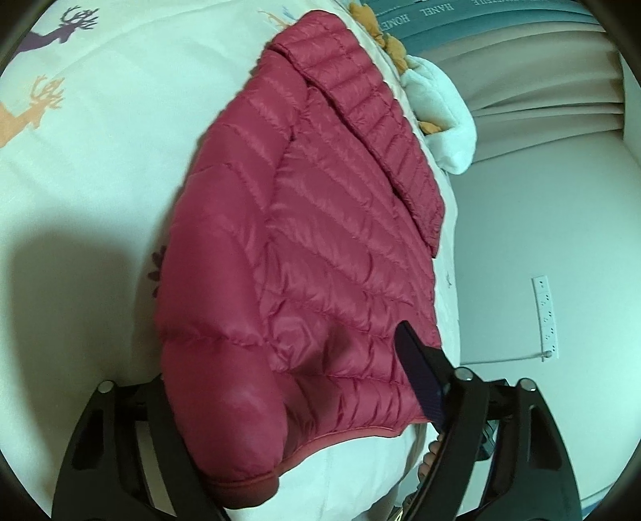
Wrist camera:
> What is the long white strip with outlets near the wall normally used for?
It is used to plug in several electrical devices at once.
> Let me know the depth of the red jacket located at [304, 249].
13.6 cm
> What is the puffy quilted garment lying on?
It is lying on a white sheet printed with deer.
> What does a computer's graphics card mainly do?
It renders the images that are shown on the screen.
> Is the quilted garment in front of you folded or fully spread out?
Folded
